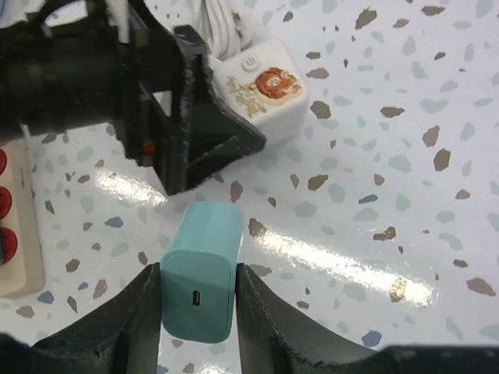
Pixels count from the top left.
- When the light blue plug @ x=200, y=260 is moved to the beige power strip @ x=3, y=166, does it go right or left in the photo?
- Left
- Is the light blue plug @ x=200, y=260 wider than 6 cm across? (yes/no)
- No
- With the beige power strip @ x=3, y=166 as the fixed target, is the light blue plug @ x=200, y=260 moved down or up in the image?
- Up
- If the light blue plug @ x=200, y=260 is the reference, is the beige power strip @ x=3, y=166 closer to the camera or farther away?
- Farther
